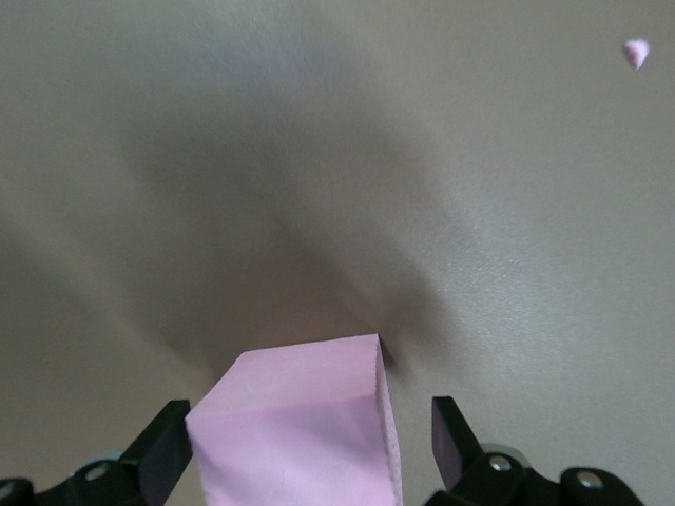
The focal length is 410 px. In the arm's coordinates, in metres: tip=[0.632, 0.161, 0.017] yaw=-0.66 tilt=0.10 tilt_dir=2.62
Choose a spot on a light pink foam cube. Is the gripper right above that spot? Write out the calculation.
Light pink foam cube: at (301, 432)
Going straight down, the gripper lands at: (313, 403)
Error right in the picture ≈ 0.002 m
Error up in the picture ≈ 0.010 m, ignoring height (the point only appears below the landing spot because of the viewpoint)
Picture right, in the arm's axes = (cos(yaw), sin(yaw)) = (cos(-0.66), sin(-0.66)) = (0.790, -0.613)
Picture up, in the arm's axes = (-sin(yaw), cos(yaw)) = (0.613, 0.790)
Move = error right · picture right + error up · picture up = 0.002 · (0.790, -0.613) + 0.010 · (0.613, 0.790) = (0.008, 0.007) m
New position = tip + move = (0.632, 0.161) + (0.008, 0.007) = (0.640, 0.168) m
Length of the move = √(0.008² + 0.007²) = 0.011 m
Lined up (within 0.02 m)? 0.011 < 0.02, so yes
